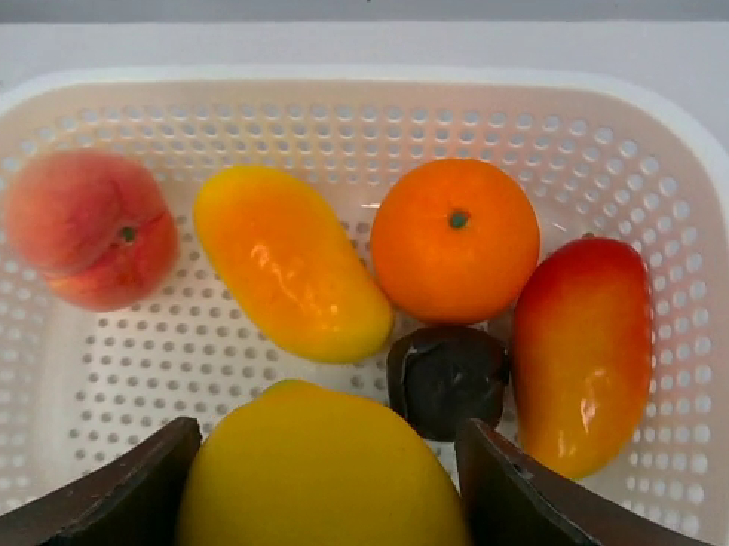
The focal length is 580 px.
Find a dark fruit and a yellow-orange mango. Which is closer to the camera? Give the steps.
Dark fruit: pixel (447, 380), depth ≈ 24.7 cm
Yellow-orange mango: pixel (293, 261), depth ≈ 27.2 cm
Compare the depths: 24.7 < 27.2
Answer: dark fruit
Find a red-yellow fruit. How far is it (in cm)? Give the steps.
Location: (582, 355)
Edges: (512, 357), (652, 357)
Span in pixels = 652 - 512 = 140 px
True span ≈ 5.8 cm
Distance from the camera = focal length * true span / span in pixels = 580 * 5.8 / 140 = 24.0 cm
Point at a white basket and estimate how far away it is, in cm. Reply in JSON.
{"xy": [316, 88], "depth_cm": 25.6}
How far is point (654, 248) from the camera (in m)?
0.259
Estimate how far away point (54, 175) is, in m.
0.263
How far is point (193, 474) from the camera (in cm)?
11.6
